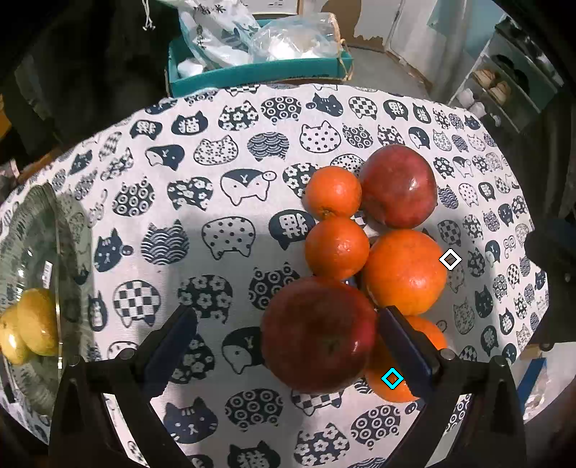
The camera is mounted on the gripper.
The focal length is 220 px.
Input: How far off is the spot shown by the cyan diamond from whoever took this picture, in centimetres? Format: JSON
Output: {"result_cm": 10.3}
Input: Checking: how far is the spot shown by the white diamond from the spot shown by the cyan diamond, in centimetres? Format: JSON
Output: {"result_cm": 15.1}
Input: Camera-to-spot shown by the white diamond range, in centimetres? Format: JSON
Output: {"result_cm": 18.6}
